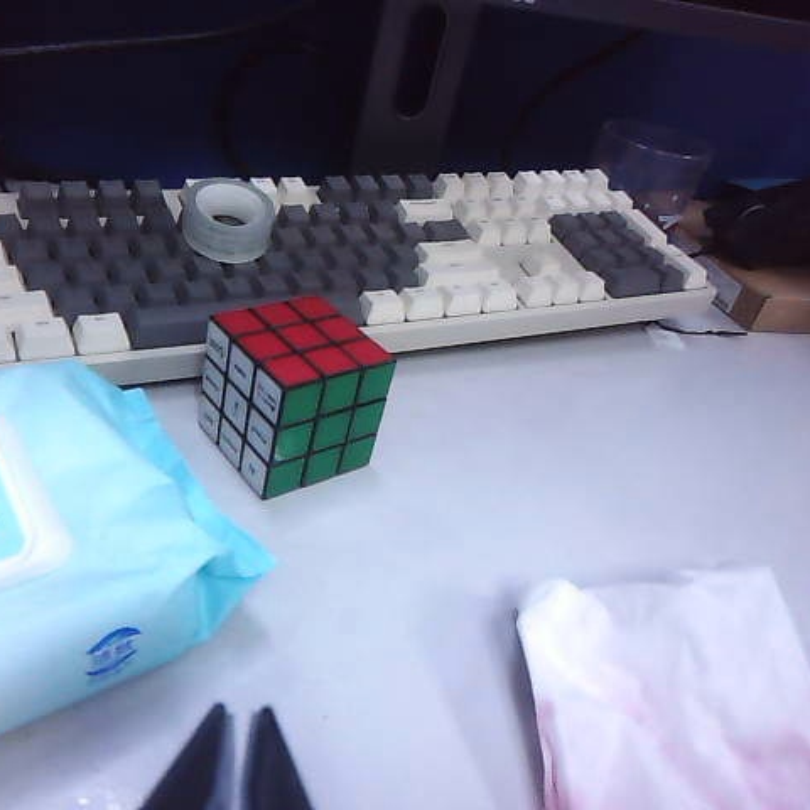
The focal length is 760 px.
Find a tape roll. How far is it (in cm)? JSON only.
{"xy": [228, 215], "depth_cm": 41.1}
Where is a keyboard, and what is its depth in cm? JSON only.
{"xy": [49, 270], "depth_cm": 36.4}
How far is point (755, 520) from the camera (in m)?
0.345
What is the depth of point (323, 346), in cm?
30.6
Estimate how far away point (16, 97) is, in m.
0.493
